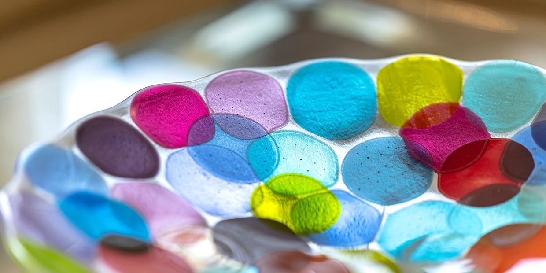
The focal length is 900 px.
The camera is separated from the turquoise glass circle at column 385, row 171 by twenty-four centimetres.
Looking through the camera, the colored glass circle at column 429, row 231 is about twenty-three centimetres away.
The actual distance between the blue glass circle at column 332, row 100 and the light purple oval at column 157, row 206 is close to six centimetres.
